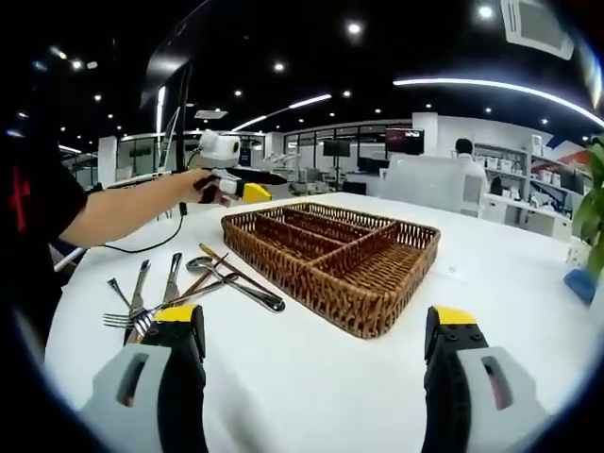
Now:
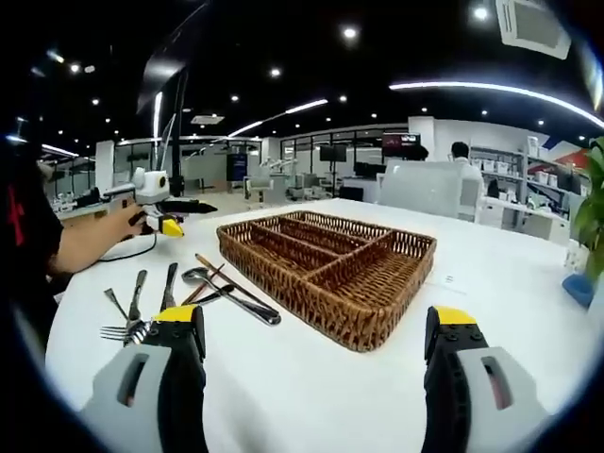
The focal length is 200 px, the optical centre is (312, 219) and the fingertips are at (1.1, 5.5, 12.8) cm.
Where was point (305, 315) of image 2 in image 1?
[309, 302]
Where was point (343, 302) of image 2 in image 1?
[347, 287]
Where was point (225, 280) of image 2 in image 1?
[229, 268]
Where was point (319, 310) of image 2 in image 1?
[324, 296]
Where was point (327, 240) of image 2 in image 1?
[332, 230]
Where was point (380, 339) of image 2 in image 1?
[385, 325]
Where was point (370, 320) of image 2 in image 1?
[375, 305]
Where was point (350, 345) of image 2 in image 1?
[355, 332]
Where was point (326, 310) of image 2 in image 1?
[330, 296]
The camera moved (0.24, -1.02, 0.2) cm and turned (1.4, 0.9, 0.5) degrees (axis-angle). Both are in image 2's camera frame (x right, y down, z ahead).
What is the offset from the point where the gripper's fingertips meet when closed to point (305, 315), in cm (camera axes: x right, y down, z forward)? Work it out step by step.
Same point in image 1: (309, 302)
Lens distortion: small
Corrected for the turn = (309, 302) rotated by (-1.4, -0.9, -0.5) degrees = (307, 308)
Disparity in y = 308 − 315 = -7 px, too small to triangulate
Estimated depth ≈ 19.9 cm
Right of the camera ≈ -0.7 cm
Down from the camera ≈ 10.5 cm
Offset = (right, down, depth) − fingertips = (-0.7, 10.5, 19.9) − (1.1, 5.5, 12.8) = (-1.8, 5.0, 7.1) cm
Would the fingertips close on that exact spot? no
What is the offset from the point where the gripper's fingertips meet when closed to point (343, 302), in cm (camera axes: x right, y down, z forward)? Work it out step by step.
Same point in image 1: (347, 287)
Lens distortion: too large to triangulate
Estimated depth ≈ 16.1 cm
Right of the camera ≈ 2.7 cm
Down from the camera ≈ 7.2 cm
Offset = (right, down, depth) − fingertips = (2.7, 7.2, 16.1) − (1.1, 5.5, 12.8) = (1.6, 1.7, 3.3) cm
Would the fingertips close on that exact spot? no
